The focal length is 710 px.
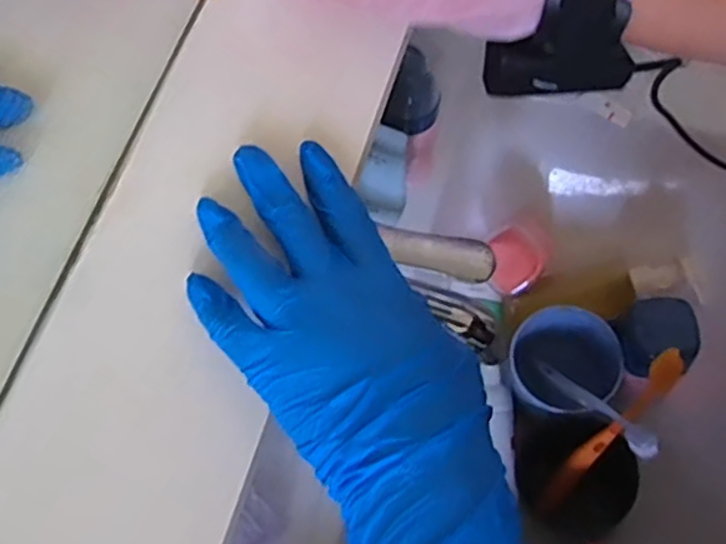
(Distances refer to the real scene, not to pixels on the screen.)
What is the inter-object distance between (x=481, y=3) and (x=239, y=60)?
0.11 metres

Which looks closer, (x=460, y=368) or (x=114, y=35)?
(x=460, y=368)

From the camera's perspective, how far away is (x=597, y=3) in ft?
1.05

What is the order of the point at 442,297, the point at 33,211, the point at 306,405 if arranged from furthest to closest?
the point at 442,297
the point at 33,211
the point at 306,405

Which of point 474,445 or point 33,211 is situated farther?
point 33,211

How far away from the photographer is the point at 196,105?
1.078 feet

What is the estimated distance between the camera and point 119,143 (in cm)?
32.6

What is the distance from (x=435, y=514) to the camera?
208 mm

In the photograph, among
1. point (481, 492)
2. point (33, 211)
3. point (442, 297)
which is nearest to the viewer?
point (481, 492)

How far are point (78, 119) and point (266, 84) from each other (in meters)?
0.09

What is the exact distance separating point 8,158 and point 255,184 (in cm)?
11.5

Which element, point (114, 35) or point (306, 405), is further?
point (114, 35)

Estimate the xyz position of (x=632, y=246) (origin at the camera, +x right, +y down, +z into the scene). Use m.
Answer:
(0.238, -0.022, 0.609)

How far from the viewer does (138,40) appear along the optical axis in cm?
34.1

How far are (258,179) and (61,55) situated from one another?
124 mm

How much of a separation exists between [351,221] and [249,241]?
41 millimetres

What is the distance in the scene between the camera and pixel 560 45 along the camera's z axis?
1.100ft

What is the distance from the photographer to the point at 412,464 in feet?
0.71

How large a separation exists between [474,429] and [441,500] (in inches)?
1.19

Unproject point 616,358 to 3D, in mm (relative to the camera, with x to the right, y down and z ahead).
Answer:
(201, 68, 548)

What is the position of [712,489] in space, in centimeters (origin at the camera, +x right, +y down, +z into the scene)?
(26.2, 16.3, 51.3)

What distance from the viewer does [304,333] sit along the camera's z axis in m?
0.25

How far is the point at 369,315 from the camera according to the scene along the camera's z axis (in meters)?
0.25
